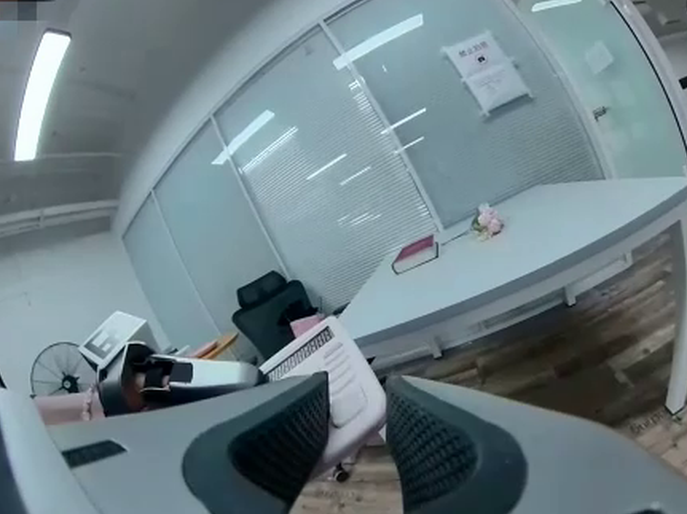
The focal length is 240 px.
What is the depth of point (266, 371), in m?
0.203
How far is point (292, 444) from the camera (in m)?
0.077
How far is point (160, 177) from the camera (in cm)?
200.4
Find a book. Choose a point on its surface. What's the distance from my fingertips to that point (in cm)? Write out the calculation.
Where the fingertips would meet: at (340, 370), depth ≈ 10.7 cm
Book: at (420, 252), depth ≈ 90.6 cm
Ahead = object depth − fingertip depth = 90.6 − 10.7 = 79.9 cm
Right of the fingertips ≈ 25.6 cm
Down from the fingertips ≈ -7.3 cm
Total distance = √(ahead² + right² + down²) = √(79.9² + 25.6² + (-7.3)²) = 84.2 cm
